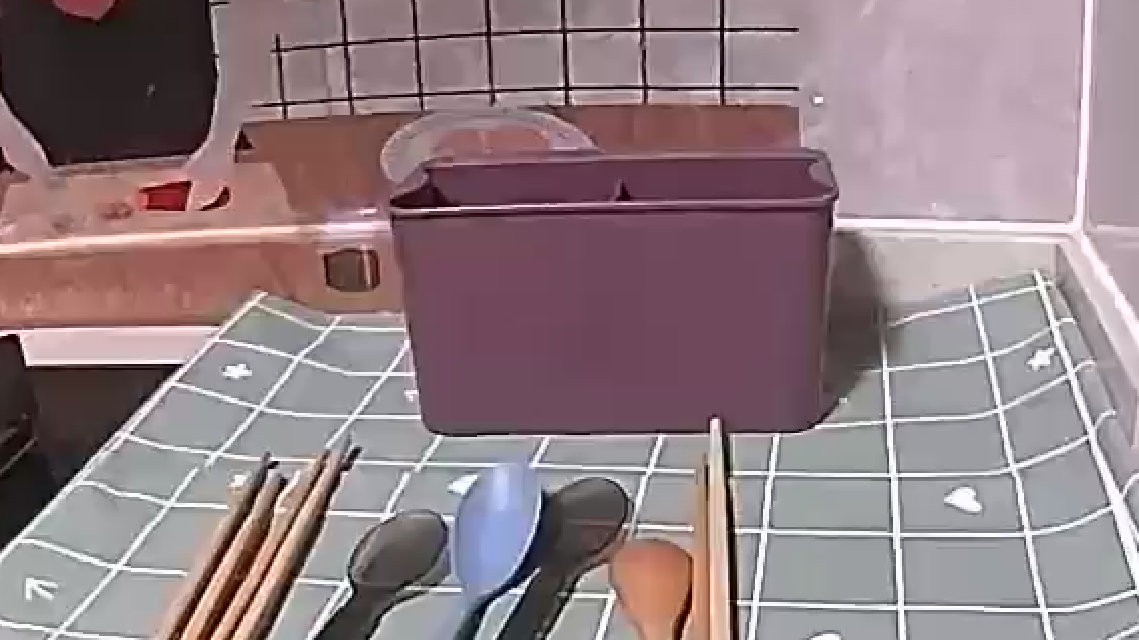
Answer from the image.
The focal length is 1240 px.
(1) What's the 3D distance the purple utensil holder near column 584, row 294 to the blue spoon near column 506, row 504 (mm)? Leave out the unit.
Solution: 110
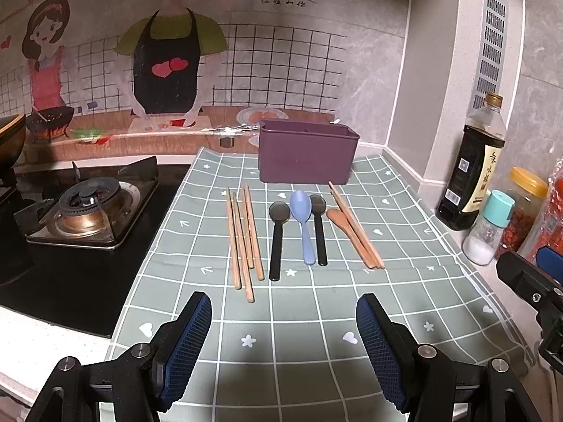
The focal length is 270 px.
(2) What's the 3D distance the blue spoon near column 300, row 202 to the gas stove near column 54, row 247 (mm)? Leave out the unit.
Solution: 391
